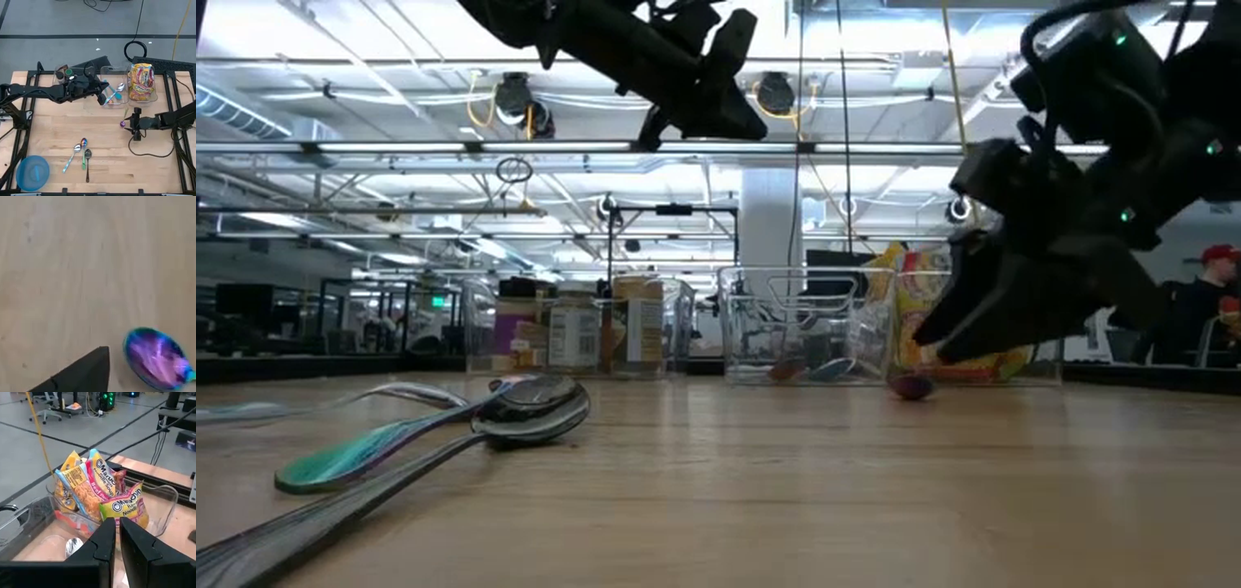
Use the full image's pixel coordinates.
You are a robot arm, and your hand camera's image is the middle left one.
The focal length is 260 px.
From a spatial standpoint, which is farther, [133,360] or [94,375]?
[133,360]

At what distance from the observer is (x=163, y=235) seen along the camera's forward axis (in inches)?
7.95

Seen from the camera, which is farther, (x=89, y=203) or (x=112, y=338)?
(x=89, y=203)

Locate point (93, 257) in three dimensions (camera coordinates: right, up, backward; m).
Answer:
(-0.002, 0.025, -0.182)

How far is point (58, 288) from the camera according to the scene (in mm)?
165

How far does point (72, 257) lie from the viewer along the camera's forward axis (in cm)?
18.0

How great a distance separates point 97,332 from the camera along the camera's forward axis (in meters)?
0.151

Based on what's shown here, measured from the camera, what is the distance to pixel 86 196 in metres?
0.215

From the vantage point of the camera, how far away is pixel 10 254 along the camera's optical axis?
0.175 metres

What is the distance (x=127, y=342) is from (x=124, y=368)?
0.015 metres

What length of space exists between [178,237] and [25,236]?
114 millimetres

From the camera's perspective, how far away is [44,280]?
16.7cm

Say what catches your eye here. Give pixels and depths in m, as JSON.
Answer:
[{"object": "purple iridescent spoon", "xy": [156, 358], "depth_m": 0.132}]

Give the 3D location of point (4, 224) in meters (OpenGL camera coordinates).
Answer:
(-0.062, 0.046, -0.189)

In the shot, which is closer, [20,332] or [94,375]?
[94,375]

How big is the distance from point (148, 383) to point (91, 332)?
1.71 inches

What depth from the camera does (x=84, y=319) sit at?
0.155 metres

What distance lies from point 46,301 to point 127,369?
0.063 metres
